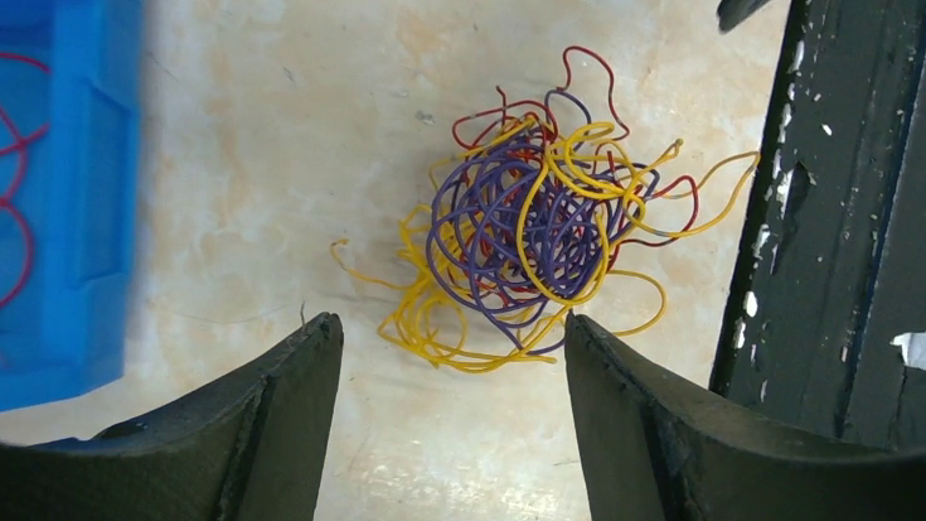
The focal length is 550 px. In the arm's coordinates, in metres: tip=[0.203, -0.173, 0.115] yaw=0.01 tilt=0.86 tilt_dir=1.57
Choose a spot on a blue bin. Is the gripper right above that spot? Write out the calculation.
Blue bin: pixel (48, 8)
Spot straight below the gripper: (449, 299)
Offset right in the image: about -0.148 m
Offset up in the image: about 0.111 m
Image right, in the arm's axes = (cos(yaw), sin(yaw)) = (cos(0.01), sin(0.01)) = (1.000, 0.010)
Image up, in the arm's axes = (-sin(yaw), cos(yaw)) = (-0.010, 1.000)
Move = offset right * image right + offset up * image up = -0.148 * (1.000, 0.010) + 0.111 * (-0.010, 1.000) = (-0.149, 0.110) m
New position = tip + move = (0.203, -0.173) + (-0.149, 0.110) = (0.054, -0.063) m
Length of the move = sqrt((-0.149)^2 + 0.110^2) = 0.185 m
Lined up (within 0.02 m)? 0.185 >= 0.02, so no
